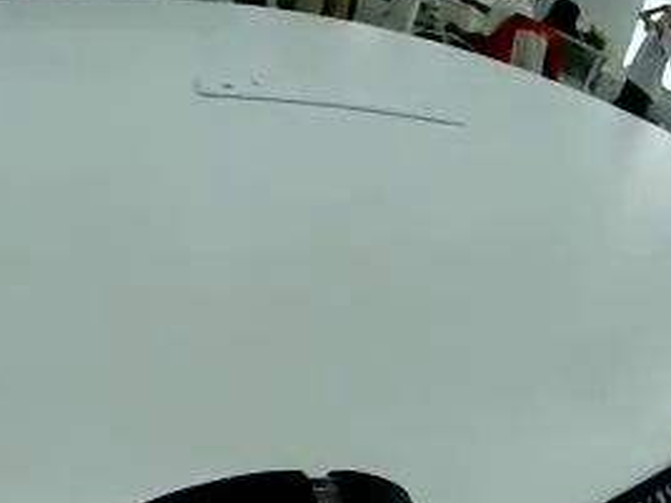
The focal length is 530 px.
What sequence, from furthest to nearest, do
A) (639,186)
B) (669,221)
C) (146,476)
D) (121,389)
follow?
(639,186), (669,221), (121,389), (146,476)

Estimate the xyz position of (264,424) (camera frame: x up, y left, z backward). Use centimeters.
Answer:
(-6.4, 2.6, -18.7)

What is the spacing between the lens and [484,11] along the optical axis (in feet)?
10.54

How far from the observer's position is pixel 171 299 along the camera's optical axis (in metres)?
0.23

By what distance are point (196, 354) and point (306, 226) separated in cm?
12.5

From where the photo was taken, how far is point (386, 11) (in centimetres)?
363.3

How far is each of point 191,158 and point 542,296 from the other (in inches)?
9.75

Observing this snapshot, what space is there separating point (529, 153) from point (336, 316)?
43.7cm

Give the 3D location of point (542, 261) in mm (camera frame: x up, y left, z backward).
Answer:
(-4, -150, -365)

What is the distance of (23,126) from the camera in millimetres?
338

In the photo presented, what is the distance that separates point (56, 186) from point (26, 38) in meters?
0.39

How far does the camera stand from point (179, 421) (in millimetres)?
177

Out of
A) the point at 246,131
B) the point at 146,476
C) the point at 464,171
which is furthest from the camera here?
the point at 464,171

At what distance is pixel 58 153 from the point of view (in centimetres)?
31.5

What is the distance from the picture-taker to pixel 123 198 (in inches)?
11.32

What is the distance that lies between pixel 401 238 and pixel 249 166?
0.12 metres

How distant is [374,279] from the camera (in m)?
0.28

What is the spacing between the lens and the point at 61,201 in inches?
10.61

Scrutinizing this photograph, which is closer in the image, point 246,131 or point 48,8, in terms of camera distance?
point 246,131

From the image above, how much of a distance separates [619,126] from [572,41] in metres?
3.14

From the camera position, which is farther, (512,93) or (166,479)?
(512,93)

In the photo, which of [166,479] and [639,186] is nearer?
[166,479]

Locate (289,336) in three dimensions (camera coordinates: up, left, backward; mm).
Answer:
(-37, 20, -231)
